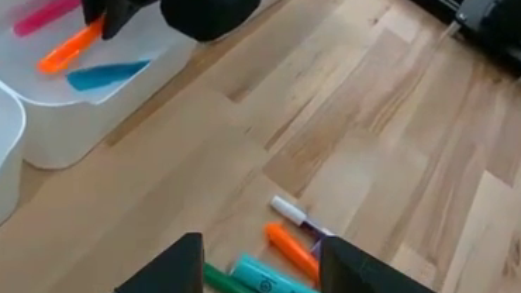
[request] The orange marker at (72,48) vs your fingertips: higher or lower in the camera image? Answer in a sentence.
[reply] The orange marker at (72,48) is higher in the camera image.
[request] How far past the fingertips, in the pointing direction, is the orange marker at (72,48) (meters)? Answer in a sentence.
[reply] Counting only the direction the gripper points, the orange marker at (72,48) is ahead of the jaw tips by 0.269 m.
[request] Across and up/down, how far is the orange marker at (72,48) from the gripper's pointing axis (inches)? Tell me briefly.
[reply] It's 5.2 in to the left and 1.2 in up.
